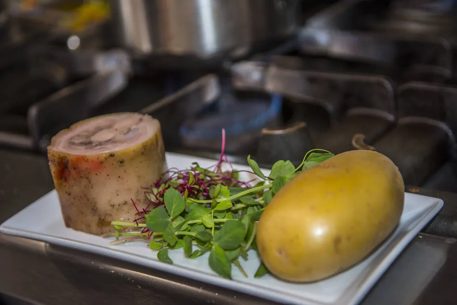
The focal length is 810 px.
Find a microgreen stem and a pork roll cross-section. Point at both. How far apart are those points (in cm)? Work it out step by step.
Microgreen stem: at (237, 194), depth: about 46.0 cm
Pork roll cross-section: at (106, 169), depth: about 47.2 cm
Gap across the image: about 7.8 cm
Depth gap = 47.2 - 46.0 = 1.2 cm
Total distance = sqrt(gap across the image^2 + depth gap^2) = sqrt(7.8^2 + 1.2^2) = 7.9 cm
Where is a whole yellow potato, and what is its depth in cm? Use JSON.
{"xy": [331, 215], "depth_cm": 40.1}
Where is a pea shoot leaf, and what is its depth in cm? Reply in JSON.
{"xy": [230, 235], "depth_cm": 42.5}
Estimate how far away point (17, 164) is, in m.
0.62
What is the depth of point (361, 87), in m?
0.64
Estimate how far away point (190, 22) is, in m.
0.67
